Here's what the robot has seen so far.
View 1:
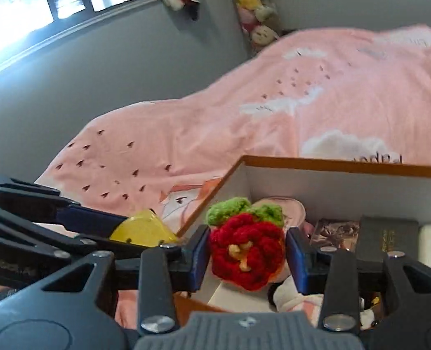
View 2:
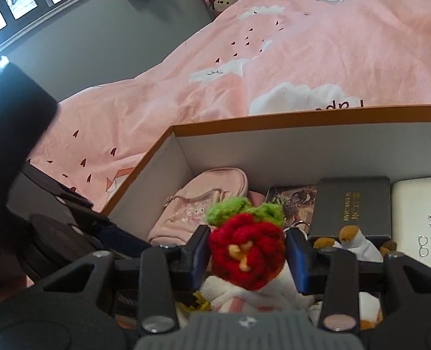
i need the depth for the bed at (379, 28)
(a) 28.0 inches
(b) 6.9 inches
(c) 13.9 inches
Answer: (c) 13.9 inches
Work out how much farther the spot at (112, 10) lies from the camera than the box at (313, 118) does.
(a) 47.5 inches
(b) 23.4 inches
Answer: (a) 47.5 inches
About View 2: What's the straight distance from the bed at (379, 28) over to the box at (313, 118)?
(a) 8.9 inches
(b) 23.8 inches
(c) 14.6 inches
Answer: (a) 8.9 inches
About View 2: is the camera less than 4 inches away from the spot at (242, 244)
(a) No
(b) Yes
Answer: (a) No
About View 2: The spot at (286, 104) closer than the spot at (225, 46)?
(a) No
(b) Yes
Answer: (b) Yes
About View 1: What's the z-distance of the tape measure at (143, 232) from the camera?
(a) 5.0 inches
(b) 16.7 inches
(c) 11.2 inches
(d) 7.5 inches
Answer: (d) 7.5 inches
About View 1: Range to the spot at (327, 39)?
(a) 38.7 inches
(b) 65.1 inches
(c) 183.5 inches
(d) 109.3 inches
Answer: (a) 38.7 inches
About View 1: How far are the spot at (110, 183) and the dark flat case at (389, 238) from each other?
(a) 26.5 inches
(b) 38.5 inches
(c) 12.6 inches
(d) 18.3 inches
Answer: (d) 18.3 inches
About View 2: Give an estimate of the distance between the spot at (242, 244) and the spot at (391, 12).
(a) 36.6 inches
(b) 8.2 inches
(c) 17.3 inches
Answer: (c) 17.3 inches
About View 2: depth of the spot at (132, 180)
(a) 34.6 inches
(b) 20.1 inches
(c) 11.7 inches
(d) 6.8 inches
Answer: (c) 11.7 inches
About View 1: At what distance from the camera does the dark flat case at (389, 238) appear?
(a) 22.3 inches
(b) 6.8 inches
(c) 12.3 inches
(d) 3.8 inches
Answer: (c) 12.3 inches
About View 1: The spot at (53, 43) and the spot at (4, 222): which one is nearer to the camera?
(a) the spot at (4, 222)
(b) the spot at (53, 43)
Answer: (a) the spot at (4, 222)
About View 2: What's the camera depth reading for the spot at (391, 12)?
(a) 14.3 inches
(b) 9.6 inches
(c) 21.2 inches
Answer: (a) 14.3 inches
